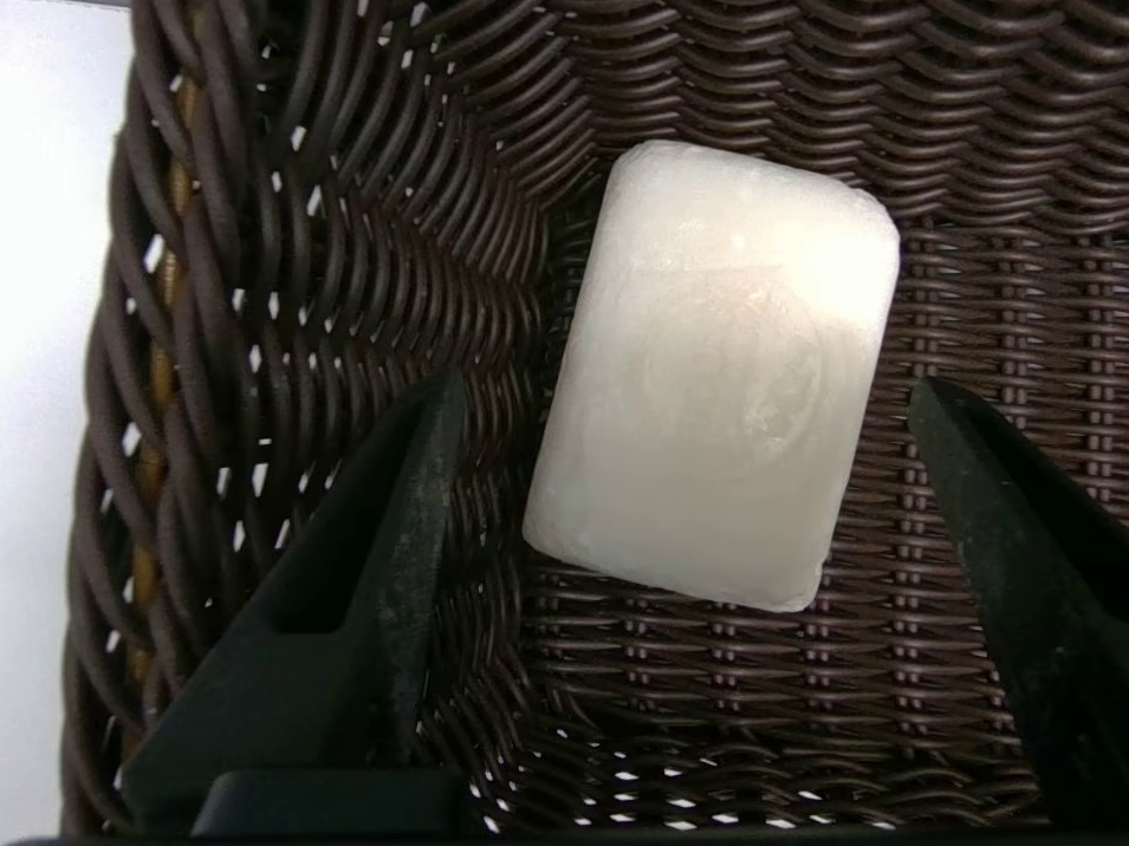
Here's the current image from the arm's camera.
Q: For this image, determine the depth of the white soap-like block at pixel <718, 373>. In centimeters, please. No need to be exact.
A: 15 cm
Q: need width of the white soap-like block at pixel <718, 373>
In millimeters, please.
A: 60 mm
